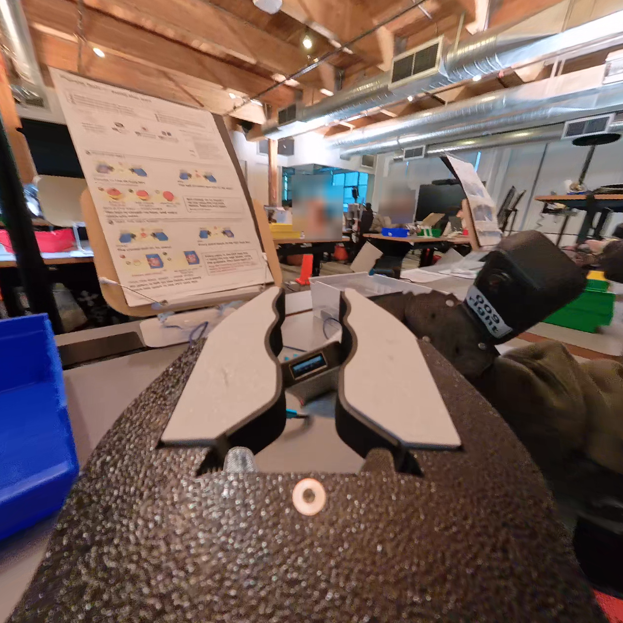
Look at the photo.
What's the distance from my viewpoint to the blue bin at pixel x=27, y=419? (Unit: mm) The blue bin at pixel x=27, y=419 has a depth from the camera of 331 mm.
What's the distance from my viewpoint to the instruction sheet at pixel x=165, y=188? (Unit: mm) The instruction sheet at pixel x=165, y=188 has a depth from the camera of 510 mm.
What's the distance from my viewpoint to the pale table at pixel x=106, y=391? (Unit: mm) The pale table at pixel x=106, y=391 has a depth from the camera of 391 mm.
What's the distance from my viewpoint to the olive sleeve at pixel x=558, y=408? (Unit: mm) The olive sleeve at pixel x=558, y=408 has a depth from the camera of 217 mm.
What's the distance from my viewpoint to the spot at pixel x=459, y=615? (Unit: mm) The spot at pixel x=459, y=615 has a depth from the camera of 37 mm.
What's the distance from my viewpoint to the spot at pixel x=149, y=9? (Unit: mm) The spot at pixel x=149, y=9 has a depth from the camera of 3153 mm.
